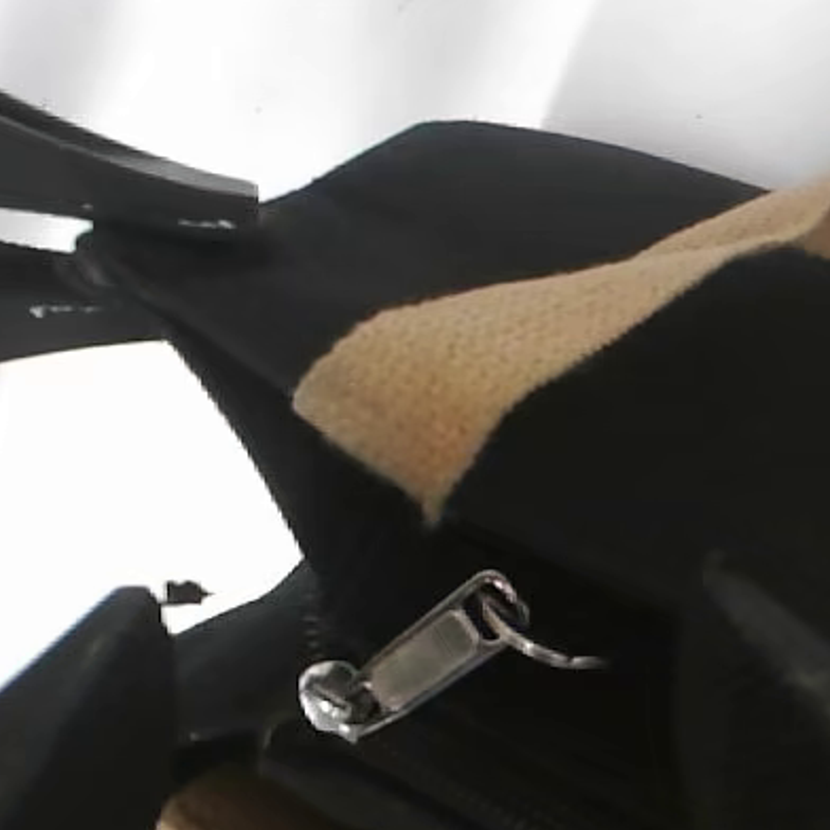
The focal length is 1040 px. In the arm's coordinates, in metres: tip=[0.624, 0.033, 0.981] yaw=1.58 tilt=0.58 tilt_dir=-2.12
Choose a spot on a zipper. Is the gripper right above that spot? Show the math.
Zipper: pixel (481, 623)
Where the gripper would land: (469, 638)
Error right in the picture ~ 0.001 m
Error up in the picture ~ 0.001 m
Picture right, in the arm's axes = (cos(yaw), sin(yaw)) = (cos(1.58), sin(1.58)) = (-0.009, 1.000)
Picture up, in the arm's axes = (-sin(yaw), cos(yaw)) = (-1.000, -0.009)
Move = error right * picture right + error up * picture up = 0.001 * (-0.009, 1.000) + 0.001 * (-1.000, -0.009) = (-0.001, 0.001) m
Goal = tip + move = (0.624, 0.033) + (-0.001, 0.001) = (0.623, 0.034) m
Distance to move = sqrt((-0.001)**2 + 0.001**2) = 0.001 m
Lined up (within 0.02 m)? 0.001 < 0.02, so yes
